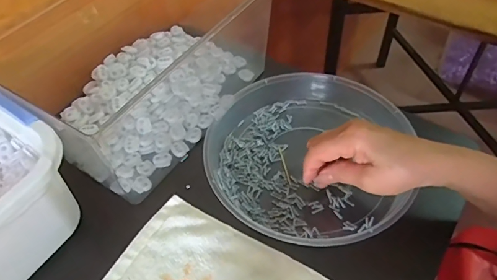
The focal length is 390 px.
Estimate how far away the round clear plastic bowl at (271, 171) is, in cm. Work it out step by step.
Edge pixels: (205, 134), (416, 134)
Actual size ≈ 23.7 cm
Apparent size = 416 - 205 = 211 px
Depth = focal length · actual size / apparent size = 390 · 23.7 / 211 = 43.8 cm
